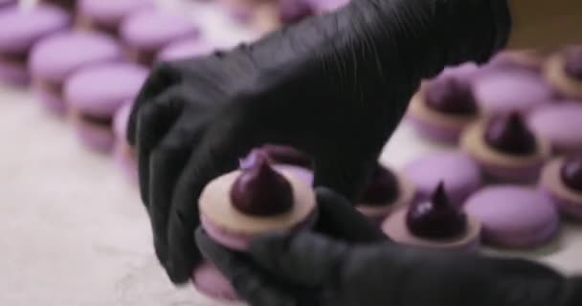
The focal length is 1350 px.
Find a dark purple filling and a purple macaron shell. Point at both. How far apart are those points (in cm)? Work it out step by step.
Dark purple filling: pixel (436, 217), depth ~ 61.9 cm
Purple macaron shell: pixel (242, 237), depth ~ 52.3 cm
Gap in the image plane ~ 8.6 cm
Depth gap = 61.9 - 52.3 = 9.6 cm
Straight-line distance = sqrt(gap in the image plane**2 + depth gap**2) = sqrt(8.6**2 + 9.6**2) = 12.9 cm
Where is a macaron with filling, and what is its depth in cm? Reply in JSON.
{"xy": [255, 204], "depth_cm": 52.9}
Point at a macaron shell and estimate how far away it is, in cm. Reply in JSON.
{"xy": [411, 239], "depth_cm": 62.5}
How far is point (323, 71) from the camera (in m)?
0.57
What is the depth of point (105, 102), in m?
0.71
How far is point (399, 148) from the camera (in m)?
0.73
